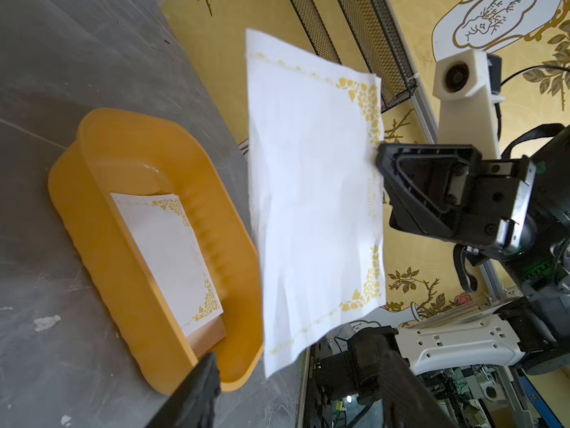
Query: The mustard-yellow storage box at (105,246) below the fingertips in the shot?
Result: no
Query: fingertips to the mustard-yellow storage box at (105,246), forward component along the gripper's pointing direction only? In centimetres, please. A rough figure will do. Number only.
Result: 11
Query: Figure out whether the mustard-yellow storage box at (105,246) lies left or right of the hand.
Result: left
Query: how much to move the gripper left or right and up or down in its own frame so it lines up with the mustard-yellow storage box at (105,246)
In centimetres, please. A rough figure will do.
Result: 14 to the left, 2 down
